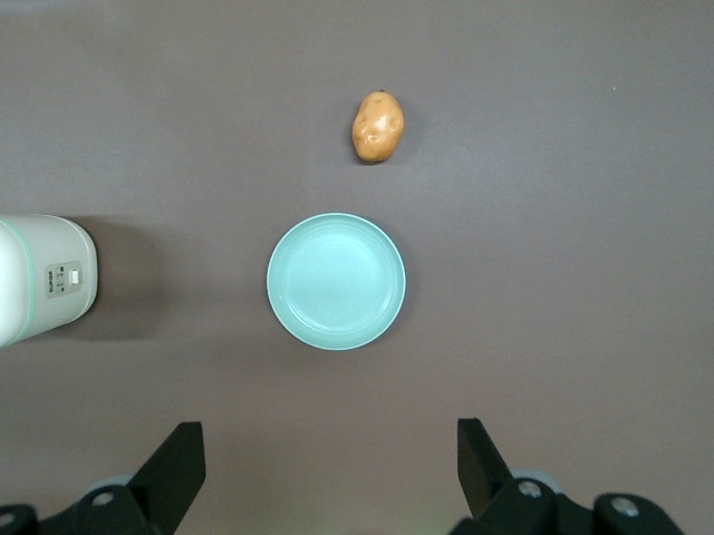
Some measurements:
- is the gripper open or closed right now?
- it's open
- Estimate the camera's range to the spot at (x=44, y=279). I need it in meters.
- 0.519 metres
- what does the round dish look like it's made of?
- probably plastic
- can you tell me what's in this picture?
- a potato and a light teal plate sit on a plain gray surface, with part of a white appliance on the left and two black gripper fingers at the bottom.
